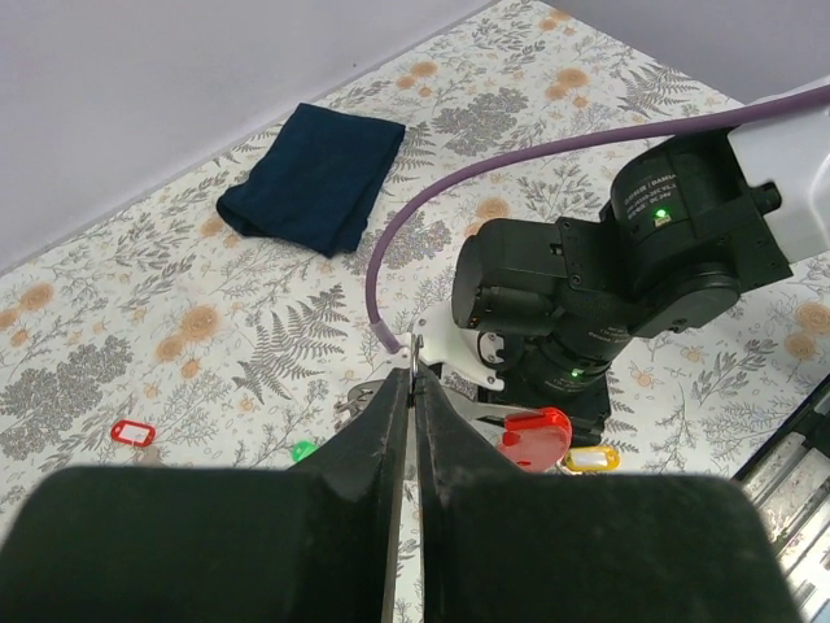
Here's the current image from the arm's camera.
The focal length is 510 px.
For my lab report, what is the width of the dark blue cloth (millimeters)? Format: JSON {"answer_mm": 152}
Estimate the distance that separates the red tag at pixel (134, 434) and the dark blue cloth at pixel (309, 194). Measure in millimeters. Format: JSON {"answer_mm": 328}
Estimate the distance from the camera to the dark blue cloth. Measure in millimeters. Format: JSON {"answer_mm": 614}
So how far away from us is the red tag at pixel (134, 434) in this picture (millimeters)? Format: JSON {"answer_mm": 499}
